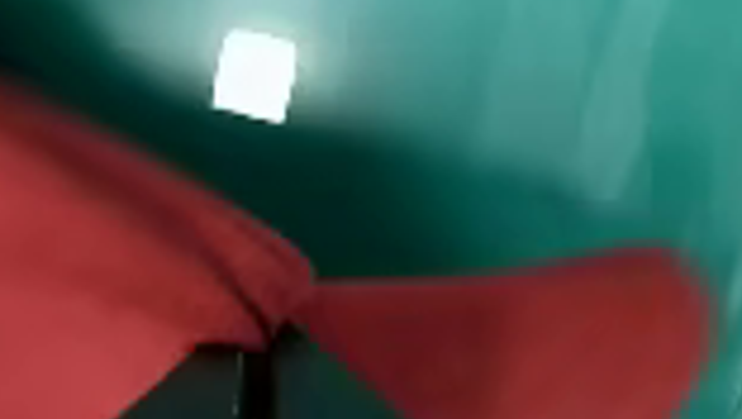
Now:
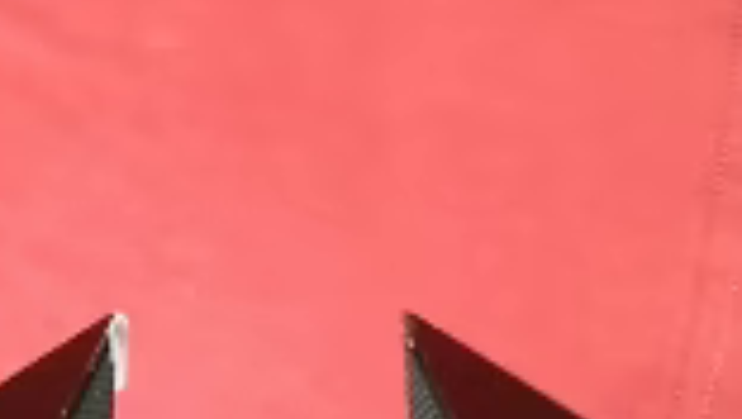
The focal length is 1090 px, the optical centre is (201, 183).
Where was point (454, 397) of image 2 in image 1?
on the gripper
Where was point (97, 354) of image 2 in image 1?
on the gripper
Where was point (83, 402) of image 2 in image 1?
on the gripper
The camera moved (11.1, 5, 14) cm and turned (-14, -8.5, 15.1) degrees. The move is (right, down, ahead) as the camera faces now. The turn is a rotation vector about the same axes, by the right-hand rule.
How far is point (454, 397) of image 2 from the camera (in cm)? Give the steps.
Same point in image 1: it moves with the camera, so can't triangulate
Depth by eye ≈ 16.1 cm
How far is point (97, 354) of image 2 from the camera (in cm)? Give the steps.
Same point in image 1: it moves with the camera, so can't triangulate
Depth by eye ≈ 18.1 cm
